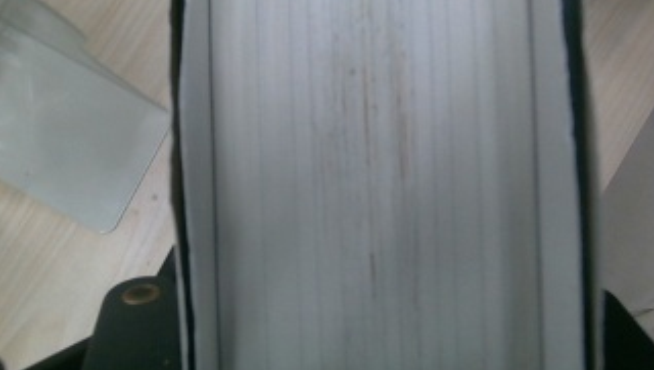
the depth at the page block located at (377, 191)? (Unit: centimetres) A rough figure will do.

6 cm

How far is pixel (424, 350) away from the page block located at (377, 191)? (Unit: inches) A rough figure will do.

1 in

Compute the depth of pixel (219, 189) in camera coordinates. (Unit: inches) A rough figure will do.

2 in

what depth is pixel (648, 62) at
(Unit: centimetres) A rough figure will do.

30 cm

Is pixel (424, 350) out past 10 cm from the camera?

nope

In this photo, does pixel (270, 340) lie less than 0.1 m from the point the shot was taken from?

yep

